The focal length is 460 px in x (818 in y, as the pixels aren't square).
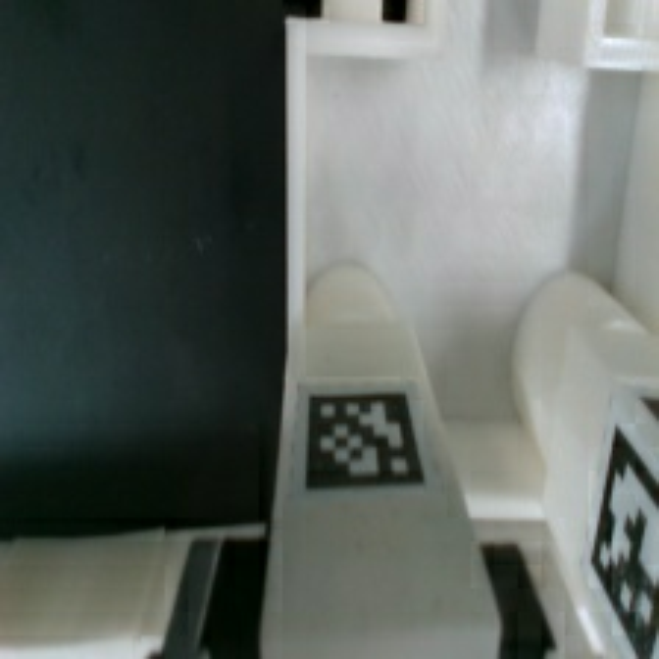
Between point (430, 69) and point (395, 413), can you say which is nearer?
point (395, 413)

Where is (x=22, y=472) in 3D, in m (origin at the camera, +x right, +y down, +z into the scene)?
(-0.104, 0.028, 0.155)

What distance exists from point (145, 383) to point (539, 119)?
130 millimetres

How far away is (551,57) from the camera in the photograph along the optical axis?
0.426 ft

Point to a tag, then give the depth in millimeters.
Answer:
(363,442), 78 millimeters

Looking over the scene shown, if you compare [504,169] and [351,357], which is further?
[504,169]

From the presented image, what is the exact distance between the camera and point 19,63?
0.428 ft

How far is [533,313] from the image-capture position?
147mm

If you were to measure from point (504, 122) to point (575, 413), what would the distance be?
0.168 ft

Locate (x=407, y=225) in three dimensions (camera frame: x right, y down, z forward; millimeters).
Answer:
(23, -17, 143)

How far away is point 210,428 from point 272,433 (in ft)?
0.07

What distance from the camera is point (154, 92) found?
0.13 meters

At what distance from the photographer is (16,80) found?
131 mm

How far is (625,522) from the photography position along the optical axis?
0.10 metres

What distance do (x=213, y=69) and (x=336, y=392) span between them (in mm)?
74

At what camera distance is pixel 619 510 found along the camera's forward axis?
4.00 inches

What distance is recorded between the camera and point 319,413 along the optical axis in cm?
8.4
